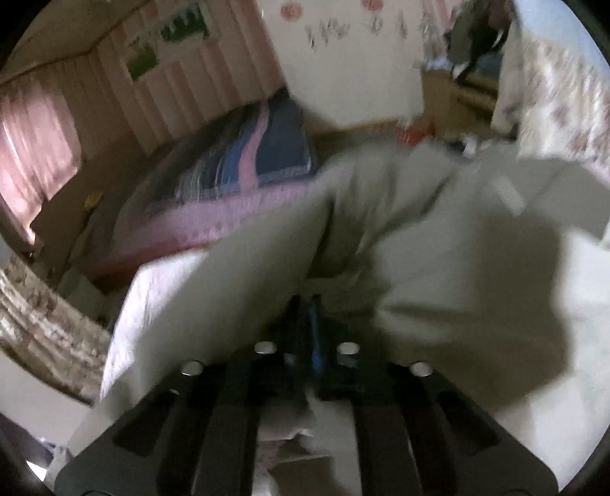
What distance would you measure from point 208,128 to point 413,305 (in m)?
2.483

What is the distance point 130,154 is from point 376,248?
136.33 inches

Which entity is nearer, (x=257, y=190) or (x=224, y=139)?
(x=257, y=190)

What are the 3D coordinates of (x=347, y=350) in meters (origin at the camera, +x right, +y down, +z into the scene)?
(0.015, 0.037, 0.076)

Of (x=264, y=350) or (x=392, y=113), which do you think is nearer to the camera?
(x=264, y=350)

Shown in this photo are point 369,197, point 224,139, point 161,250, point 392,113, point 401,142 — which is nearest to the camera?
point 369,197

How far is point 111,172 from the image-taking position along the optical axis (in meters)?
1.990

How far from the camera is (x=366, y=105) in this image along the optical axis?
200.7 cm

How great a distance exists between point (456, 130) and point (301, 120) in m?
1.081

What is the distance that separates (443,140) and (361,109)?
959 millimetres

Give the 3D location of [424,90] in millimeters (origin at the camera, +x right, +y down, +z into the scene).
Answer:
(937, -1209, 1396)

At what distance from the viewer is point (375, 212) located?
148mm

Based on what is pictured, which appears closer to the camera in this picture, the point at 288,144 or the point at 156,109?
the point at 288,144

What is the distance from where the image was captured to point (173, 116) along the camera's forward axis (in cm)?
237.6

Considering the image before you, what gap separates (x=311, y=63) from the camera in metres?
1.698

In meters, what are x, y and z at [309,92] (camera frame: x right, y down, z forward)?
(0.041, -1.436, 1.911)

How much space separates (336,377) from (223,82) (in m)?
3.054

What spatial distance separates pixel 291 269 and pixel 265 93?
2.930 metres

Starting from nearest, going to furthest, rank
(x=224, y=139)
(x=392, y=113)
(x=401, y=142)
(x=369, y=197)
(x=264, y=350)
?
(x=264, y=350) → (x=369, y=197) → (x=224, y=139) → (x=401, y=142) → (x=392, y=113)

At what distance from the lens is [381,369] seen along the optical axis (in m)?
0.065

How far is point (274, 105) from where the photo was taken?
6.072 ft

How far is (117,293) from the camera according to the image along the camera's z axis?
4.757ft

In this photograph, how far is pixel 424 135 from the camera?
1511mm
